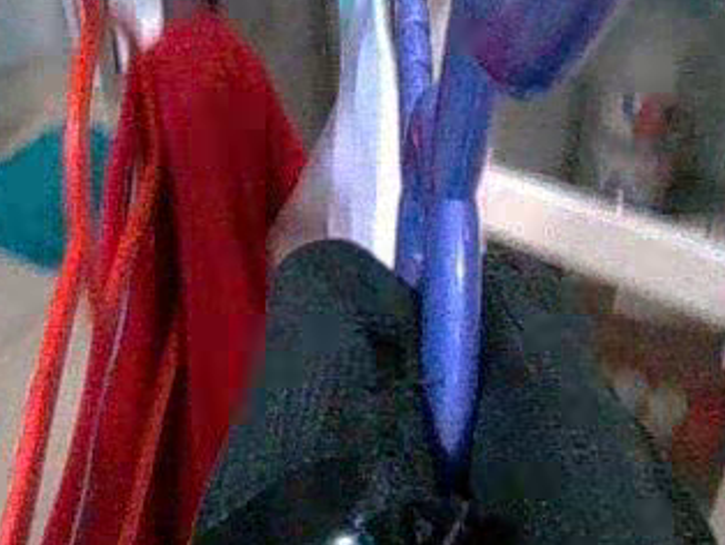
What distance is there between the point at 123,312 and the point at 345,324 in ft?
0.555

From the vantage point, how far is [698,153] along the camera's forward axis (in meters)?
0.793

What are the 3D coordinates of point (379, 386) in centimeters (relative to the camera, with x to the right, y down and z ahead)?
(0.1, 0.8, 7.0)

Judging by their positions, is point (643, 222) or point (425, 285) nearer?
point (425, 285)

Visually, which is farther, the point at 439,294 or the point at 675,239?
the point at 675,239

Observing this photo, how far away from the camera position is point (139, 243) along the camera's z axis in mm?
244

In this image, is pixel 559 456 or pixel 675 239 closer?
pixel 559 456

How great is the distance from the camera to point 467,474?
0.069m

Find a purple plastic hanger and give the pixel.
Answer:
[458,225]

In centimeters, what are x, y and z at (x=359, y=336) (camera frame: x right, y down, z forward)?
(0.0, 0.5, 7.5)

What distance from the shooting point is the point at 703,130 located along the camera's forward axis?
771mm

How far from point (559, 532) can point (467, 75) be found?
3.6 cm

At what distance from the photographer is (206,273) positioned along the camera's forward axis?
0.267 m

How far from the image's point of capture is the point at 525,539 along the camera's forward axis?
0.207 ft

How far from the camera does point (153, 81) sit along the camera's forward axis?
25.2 centimetres

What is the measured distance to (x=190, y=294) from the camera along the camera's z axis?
10.22 inches
